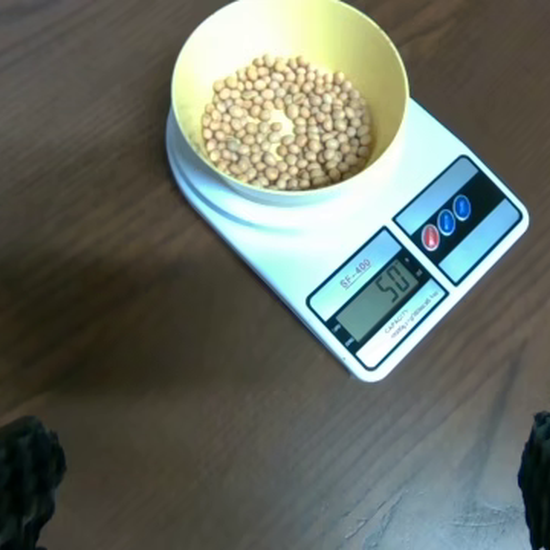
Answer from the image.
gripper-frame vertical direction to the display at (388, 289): down
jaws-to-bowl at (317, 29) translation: right: 1.3 cm / up: 7.4 cm / forward: 25.2 cm
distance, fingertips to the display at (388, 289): 20.0 cm
